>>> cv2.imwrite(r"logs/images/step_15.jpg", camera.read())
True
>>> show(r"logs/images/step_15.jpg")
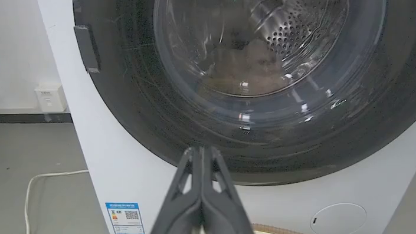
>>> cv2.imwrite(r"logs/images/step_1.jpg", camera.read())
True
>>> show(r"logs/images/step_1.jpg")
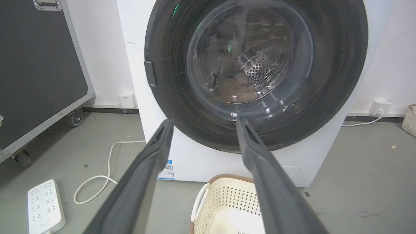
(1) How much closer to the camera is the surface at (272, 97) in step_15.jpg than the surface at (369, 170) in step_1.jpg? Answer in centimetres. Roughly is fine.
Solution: 21 centimetres
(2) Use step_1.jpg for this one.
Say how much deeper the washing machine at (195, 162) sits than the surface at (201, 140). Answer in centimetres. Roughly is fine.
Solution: approx. 10 centimetres
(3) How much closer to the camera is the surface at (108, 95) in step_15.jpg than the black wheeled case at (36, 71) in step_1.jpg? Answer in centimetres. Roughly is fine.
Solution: 28 centimetres
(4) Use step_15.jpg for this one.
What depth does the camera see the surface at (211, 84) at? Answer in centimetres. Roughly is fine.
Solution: approx. 48 centimetres
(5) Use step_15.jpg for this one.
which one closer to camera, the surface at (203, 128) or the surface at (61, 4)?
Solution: the surface at (61, 4)
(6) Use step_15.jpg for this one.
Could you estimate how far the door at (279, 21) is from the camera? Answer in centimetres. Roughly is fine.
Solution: approx. 43 centimetres
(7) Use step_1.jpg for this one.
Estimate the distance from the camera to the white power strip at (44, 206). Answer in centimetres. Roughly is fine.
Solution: approx. 54 centimetres
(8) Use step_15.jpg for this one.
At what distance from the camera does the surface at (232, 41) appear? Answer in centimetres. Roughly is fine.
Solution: approx. 45 centimetres
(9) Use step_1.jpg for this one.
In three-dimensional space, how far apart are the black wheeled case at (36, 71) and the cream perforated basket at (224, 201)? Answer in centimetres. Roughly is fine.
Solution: approx. 102 centimetres
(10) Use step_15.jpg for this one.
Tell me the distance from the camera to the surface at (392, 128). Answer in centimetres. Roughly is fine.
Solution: approx. 41 centimetres
